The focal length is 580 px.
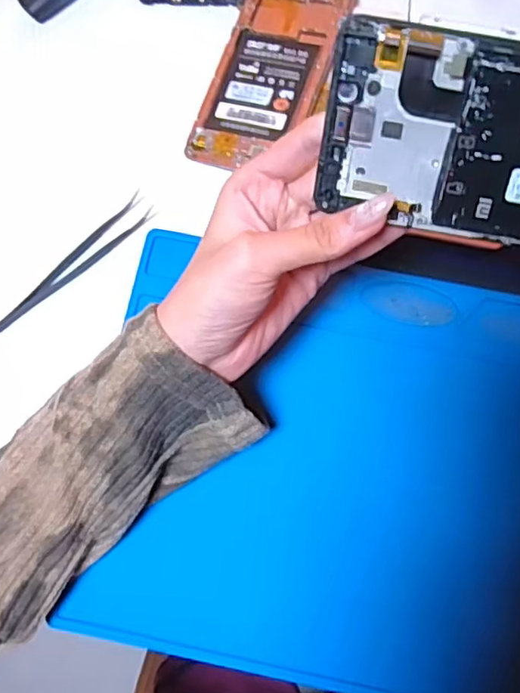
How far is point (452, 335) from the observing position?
32.9 centimetres

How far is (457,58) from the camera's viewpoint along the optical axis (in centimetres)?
20.0

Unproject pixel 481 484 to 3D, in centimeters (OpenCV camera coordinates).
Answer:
(12.7, 7.8, 32.0)

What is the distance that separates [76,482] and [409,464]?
0.179 metres

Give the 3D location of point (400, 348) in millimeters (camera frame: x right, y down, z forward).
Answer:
(85, 1, 334)

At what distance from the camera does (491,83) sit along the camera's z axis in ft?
0.665

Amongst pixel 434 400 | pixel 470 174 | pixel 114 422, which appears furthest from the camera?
pixel 434 400

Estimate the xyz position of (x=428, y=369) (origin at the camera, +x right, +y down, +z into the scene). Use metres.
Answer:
(0.100, 0.013, 0.332)

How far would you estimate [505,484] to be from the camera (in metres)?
0.316

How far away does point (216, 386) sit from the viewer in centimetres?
26.9

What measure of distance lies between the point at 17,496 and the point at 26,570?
40 millimetres

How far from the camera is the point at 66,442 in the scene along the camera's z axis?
0.272 meters

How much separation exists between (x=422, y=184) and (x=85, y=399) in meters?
0.175

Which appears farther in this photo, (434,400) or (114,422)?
(434,400)

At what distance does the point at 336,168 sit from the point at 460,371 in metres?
0.157

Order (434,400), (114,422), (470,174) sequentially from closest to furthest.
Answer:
(470,174), (114,422), (434,400)

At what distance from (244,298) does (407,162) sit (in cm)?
8.5

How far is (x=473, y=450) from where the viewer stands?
1.060ft

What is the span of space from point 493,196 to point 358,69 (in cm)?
7.2

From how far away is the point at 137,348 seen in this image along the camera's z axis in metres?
0.258

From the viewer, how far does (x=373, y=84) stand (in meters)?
0.210

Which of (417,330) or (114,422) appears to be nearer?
(114,422)

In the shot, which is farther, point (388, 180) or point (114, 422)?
point (114, 422)
